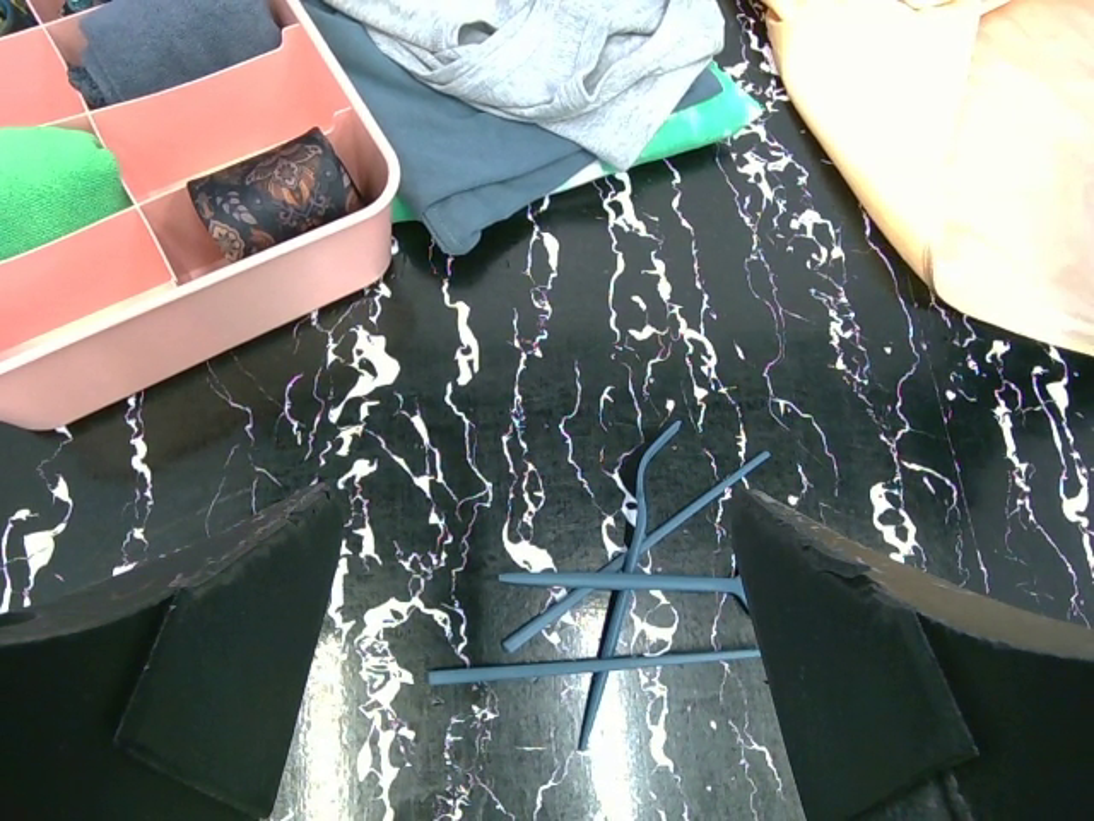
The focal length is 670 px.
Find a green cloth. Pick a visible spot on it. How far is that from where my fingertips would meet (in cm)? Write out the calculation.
Where the fingertips would meet: at (540, 503), depth ≈ 14.9 cm
Green cloth: at (58, 178), depth ≈ 30.0 cm
Forward = object depth - fingertip depth = 30.0 - 14.9 = 15.1 cm
Right of the fingertips ≈ -22.1 cm
Down from the fingertips ≈ -12.8 cm
Straight-line distance = √(forward² + right² + down²) = √(15.1² + (-22.1)² + (-12.8)²) = 29.7 cm
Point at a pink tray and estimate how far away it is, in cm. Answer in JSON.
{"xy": [81, 334], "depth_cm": 28.0}
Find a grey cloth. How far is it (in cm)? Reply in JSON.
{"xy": [149, 47], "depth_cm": 32.6}
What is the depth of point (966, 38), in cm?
51.3
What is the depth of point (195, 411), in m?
0.357
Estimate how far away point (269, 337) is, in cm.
37.5
